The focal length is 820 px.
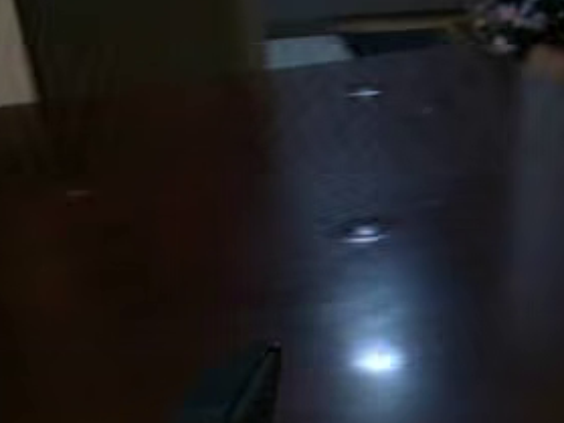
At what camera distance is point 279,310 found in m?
0.47

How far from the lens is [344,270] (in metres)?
0.51

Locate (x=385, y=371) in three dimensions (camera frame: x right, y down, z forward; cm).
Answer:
(5.2, 8.1, 41.1)

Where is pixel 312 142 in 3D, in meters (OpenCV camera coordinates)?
(0.028, -0.061, 0.742)

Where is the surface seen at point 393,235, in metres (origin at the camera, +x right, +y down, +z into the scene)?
(0.075, 0.016, 0.551)

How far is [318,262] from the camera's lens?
52.6cm

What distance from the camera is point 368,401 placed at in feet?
1.28

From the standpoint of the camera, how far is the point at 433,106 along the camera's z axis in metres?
0.82

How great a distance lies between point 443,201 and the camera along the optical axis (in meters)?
0.60

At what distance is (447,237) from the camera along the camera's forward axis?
542 millimetres

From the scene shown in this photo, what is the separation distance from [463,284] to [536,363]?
0.09m

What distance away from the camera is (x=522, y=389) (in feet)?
1.27

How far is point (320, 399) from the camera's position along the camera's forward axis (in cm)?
39.5
